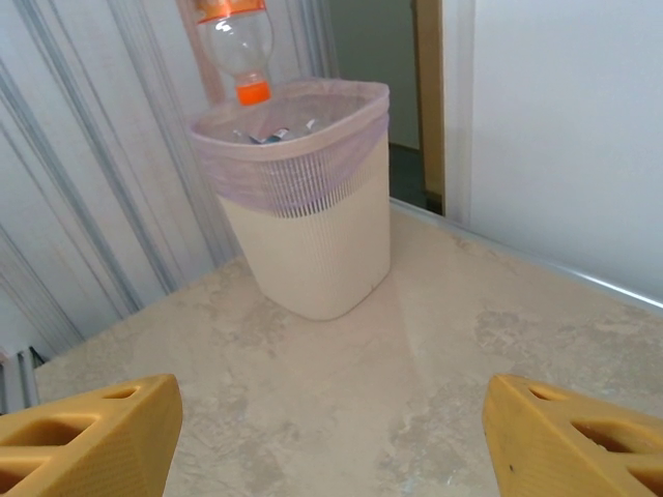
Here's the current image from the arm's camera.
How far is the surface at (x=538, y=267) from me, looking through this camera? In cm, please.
roughly 65 cm
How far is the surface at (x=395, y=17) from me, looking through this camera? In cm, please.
roughly 231 cm
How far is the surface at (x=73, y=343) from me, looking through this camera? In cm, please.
roughly 76 cm
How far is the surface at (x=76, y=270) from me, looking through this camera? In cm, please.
roughly 72 cm
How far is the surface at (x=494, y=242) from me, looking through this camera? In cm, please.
roughly 73 cm
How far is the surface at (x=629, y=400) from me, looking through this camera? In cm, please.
roughly 45 cm
